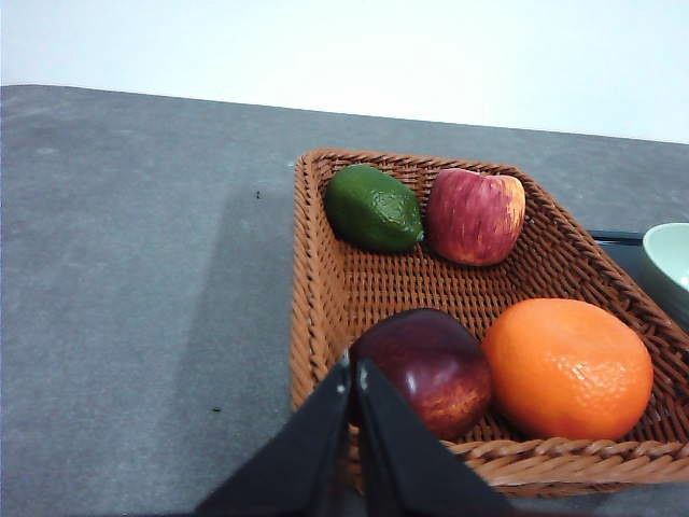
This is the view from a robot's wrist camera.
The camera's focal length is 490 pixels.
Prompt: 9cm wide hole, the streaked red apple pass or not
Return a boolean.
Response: true

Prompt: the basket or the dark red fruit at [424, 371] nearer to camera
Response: the dark red fruit

